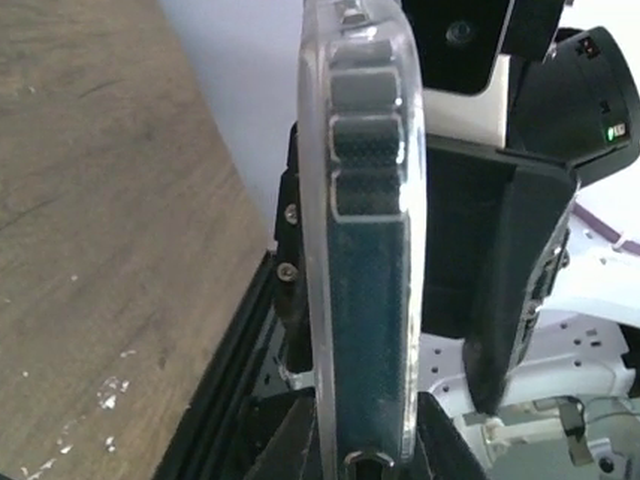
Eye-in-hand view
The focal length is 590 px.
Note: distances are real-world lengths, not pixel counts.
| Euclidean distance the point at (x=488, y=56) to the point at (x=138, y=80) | 46.5 cm |
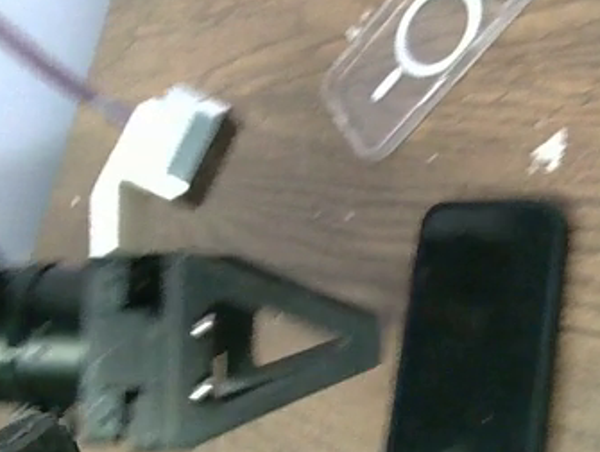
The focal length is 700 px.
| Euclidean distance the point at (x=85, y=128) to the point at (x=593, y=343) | 51.3 cm |
